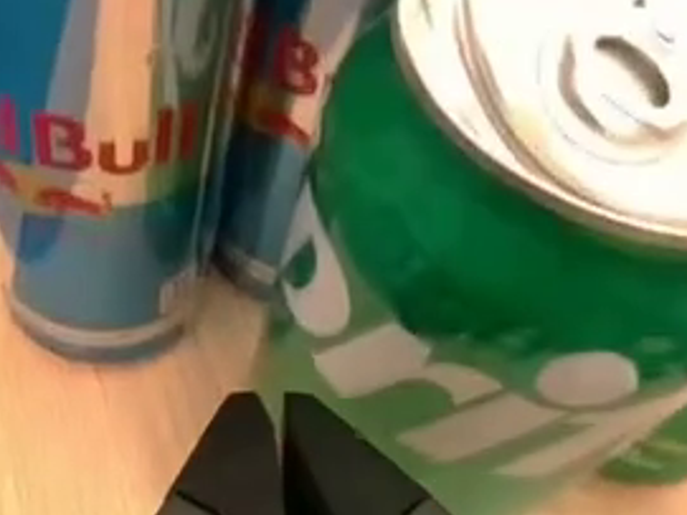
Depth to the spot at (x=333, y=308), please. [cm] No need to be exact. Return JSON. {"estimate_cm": 11}
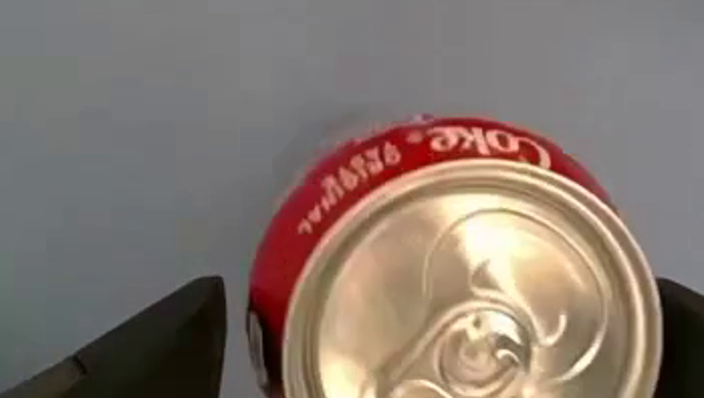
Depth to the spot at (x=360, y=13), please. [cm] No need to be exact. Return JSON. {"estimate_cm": 20}
